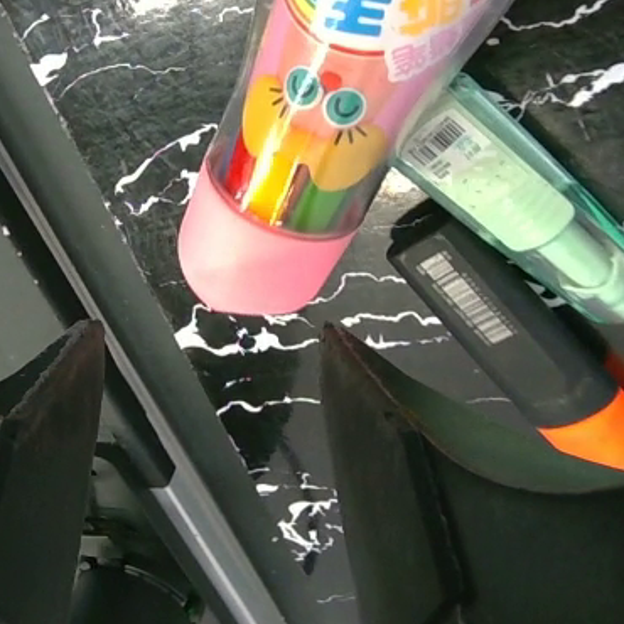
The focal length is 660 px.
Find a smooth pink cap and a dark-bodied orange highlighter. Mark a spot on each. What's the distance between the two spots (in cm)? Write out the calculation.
Smooth pink cap: pixel (245, 267), depth ≈ 16.1 cm
Dark-bodied orange highlighter: pixel (481, 297), depth ≈ 18.0 cm
Difference across the image ≈ 6.6 cm
Depth difference = 18.0 - 16.1 = 1.9 cm
Distance = √(difference across the image² + depth difference²) = √(6.6² + 1.9²) = 6.9 cm
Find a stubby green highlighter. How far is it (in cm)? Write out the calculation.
Pixel: (466, 152)
Edges: (499, 249), (569, 173)
Apparent size = √((569 - 499)² + (249 - 173)²) = 103 px
Actual size ≈ 2.4 cm
Depth = focal length · actual size / apparent size = 660 · 2.4 / 103 = 15.4 cm
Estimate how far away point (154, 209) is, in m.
0.213
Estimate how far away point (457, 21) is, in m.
0.118
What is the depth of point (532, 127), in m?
0.163
